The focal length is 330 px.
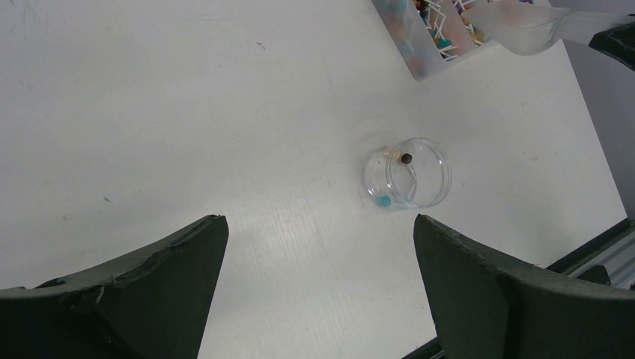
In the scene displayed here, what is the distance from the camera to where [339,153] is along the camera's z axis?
399 mm

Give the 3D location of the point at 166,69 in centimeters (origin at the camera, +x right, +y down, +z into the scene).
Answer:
(-16.4, -12.0, 34.0)

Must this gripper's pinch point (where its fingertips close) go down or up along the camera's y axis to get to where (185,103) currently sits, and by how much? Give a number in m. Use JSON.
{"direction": "up", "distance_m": 0.102}

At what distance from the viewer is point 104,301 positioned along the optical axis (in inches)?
2.64

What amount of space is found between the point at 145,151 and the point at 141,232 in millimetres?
80

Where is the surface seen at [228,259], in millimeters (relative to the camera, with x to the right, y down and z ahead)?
(-96, 79, 331)

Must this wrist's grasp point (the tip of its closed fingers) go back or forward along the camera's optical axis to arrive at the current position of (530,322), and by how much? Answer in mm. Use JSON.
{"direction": "back", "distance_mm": 84}

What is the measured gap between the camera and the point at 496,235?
0.474 meters

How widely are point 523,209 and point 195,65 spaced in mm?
508

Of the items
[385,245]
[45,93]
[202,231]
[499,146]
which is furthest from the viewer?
[499,146]

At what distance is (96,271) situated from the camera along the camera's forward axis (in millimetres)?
82

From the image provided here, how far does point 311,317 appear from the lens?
1.157ft

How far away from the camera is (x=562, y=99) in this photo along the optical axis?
594 millimetres

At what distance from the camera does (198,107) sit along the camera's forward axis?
1.133ft

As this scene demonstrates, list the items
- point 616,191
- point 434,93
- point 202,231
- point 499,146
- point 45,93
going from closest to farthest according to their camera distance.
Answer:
1. point 202,231
2. point 45,93
3. point 434,93
4. point 499,146
5. point 616,191

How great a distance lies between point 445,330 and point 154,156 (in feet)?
1.006

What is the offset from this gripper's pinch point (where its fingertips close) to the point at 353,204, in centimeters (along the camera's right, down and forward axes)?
(4.0, 0.8, 24.6)

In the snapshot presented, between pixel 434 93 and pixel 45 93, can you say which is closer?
pixel 45 93

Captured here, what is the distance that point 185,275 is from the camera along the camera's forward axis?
4.16 inches

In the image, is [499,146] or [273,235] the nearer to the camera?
[273,235]

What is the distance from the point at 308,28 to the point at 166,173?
25.0cm

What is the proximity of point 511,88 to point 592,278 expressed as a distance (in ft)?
1.134

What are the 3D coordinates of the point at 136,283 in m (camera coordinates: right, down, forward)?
(-0.045, 0.025, 0.079)

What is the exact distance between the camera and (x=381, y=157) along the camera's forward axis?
42.1cm

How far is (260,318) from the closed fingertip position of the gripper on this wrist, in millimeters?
229

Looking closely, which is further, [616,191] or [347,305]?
[616,191]

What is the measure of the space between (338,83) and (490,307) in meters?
0.371
